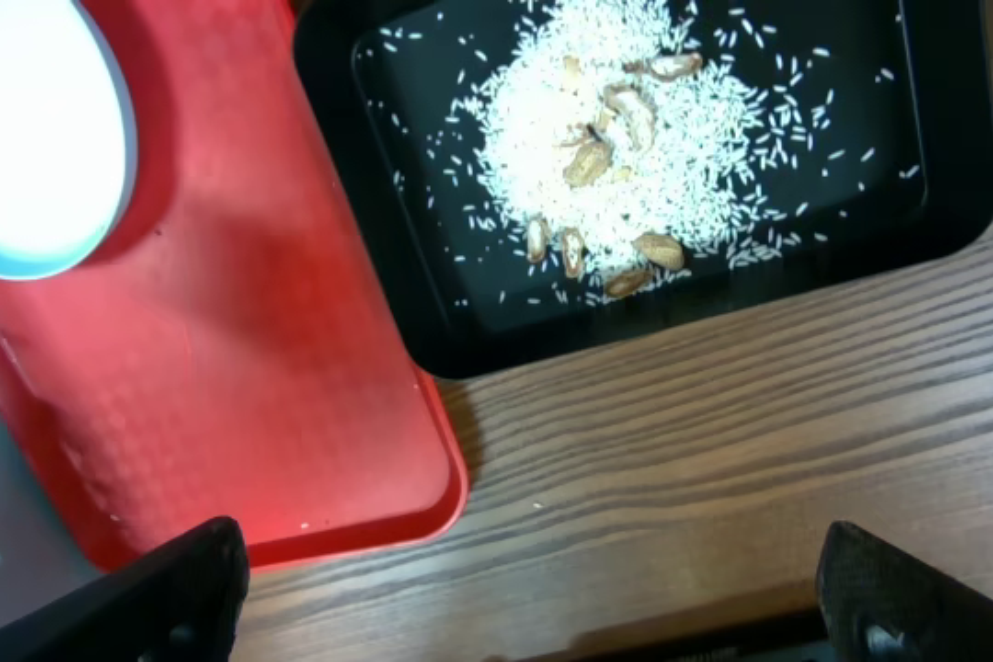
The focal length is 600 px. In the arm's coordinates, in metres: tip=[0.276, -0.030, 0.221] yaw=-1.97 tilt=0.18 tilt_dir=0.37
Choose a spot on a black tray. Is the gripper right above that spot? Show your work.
Black tray: at (924, 118)
Where the gripper would land: (589, 268)
Error right in the image ≈ 0.148 m
Error up in the image ≈ 0.074 m
Image right, in the arm's axes = (cos(yaw), sin(yaw)) = (cos(-1.97), sin(-1.97)) = (-0.389, -0.921)
Image up, in the arm's axes = (-sin(yaw), cos(yaw)) = (0.921, -0.389)
Move = error right · image right + error up · image up = 0.148 · (-0.389, -0.921) + 0.074 · (0.921, -0.389) = (0.011, -0.165) m
Goal = tip + move = (0.276, -0.030) + (0.011, -0.165) = (0.287, -0.195) m
Distance to move = √(0.011² + (-0.165)²) = 0.165 m
Lined up (within 0.02 m)? 0.165 ≥ 0.02, so no
